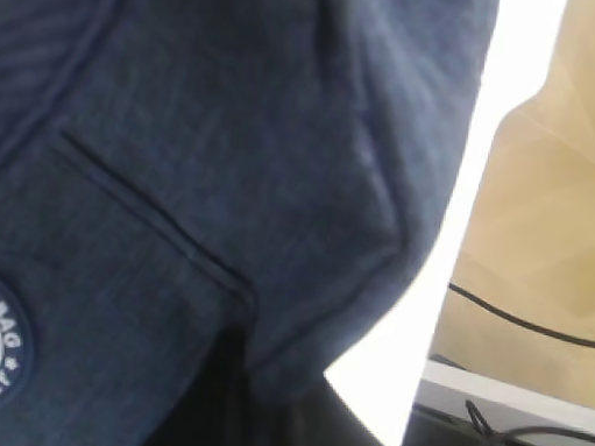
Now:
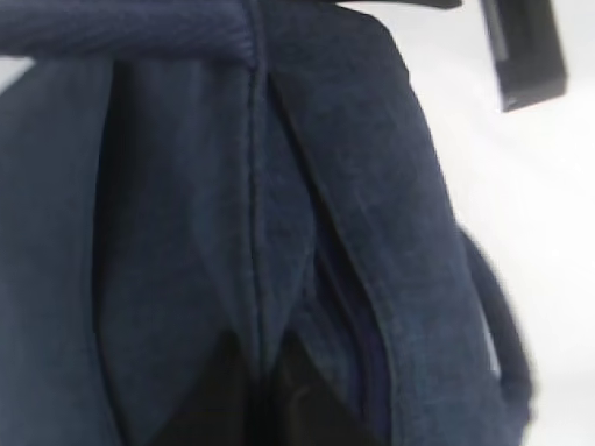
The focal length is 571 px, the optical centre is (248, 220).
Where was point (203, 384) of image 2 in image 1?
on the gripper
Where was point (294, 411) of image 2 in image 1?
on the gripper
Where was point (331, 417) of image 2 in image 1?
on the gripper
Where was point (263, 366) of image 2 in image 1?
on the gripper
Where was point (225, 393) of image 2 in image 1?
on the gripper
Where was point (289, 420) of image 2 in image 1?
on the gripper
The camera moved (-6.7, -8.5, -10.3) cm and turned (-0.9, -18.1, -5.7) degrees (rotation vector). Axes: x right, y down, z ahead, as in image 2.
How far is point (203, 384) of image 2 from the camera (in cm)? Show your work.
In image 1: it moves with the camera, so can't triangulate
Depth ≈ 9.4 cm
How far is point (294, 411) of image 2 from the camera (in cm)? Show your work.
In image 1: it moves with the camera, so can't triangulate
Depth ≈ 8.6 cm
